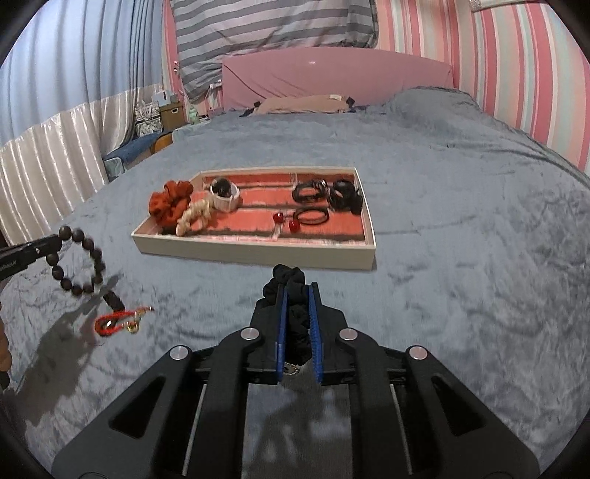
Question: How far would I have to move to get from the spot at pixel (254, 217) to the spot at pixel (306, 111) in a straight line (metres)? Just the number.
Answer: 1.327

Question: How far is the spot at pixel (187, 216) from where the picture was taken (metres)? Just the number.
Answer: 0.311

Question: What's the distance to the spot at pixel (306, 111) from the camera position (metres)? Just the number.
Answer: 1.391

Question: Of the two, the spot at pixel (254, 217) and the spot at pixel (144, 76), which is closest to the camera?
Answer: spot at pixel (254, 217)

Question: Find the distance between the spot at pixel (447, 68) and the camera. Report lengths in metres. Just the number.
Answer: 1.219

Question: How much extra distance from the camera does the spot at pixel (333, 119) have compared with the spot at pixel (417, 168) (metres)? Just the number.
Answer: 0.579

